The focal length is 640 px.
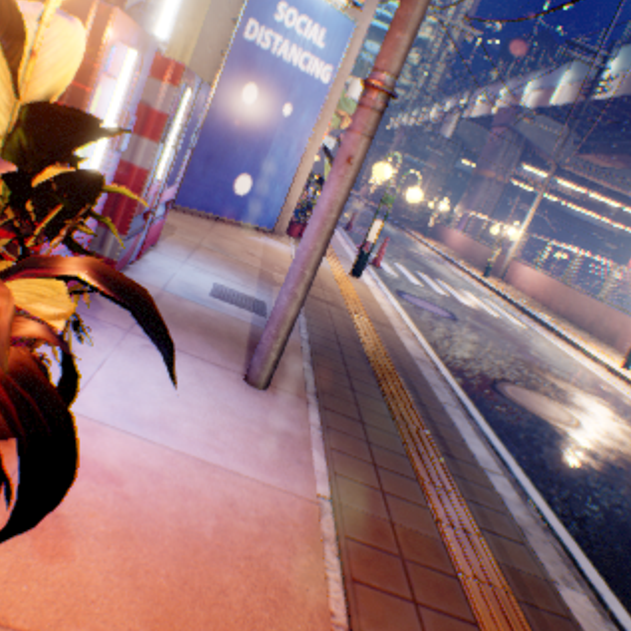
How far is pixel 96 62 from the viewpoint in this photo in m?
3.06

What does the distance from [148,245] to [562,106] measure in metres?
33.4

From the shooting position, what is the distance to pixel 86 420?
3436 millimetres

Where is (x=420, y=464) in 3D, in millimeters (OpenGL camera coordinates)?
(759, -1096, -4848)

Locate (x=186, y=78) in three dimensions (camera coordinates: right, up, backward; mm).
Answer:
(-1159, 2100, -5472)

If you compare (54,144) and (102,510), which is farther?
(102,510)

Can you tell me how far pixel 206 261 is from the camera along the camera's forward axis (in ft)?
27.4

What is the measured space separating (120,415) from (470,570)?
2.16m

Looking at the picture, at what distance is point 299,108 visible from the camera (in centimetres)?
1203

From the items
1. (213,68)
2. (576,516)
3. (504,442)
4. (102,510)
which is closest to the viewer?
(102,510)

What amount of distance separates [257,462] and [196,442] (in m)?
0.39

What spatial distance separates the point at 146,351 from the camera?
4687mm

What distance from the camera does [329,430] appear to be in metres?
4.73

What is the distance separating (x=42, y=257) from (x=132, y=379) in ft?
8.58

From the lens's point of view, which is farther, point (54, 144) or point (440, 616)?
point (440, 616)

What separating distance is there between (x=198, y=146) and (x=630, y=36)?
94.4ft

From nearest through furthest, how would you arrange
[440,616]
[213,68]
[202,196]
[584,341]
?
[440,616]
[213,68]
[202,196]
[584,341]

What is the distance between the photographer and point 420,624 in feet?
10.0

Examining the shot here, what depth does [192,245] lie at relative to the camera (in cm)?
894

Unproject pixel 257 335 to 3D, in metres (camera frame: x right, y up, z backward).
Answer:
(-0.59, -0.19, -6.21)

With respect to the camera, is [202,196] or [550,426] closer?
[550,426]

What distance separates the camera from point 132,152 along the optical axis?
5394 millimetres

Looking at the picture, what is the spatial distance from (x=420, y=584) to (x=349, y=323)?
5.13 metres
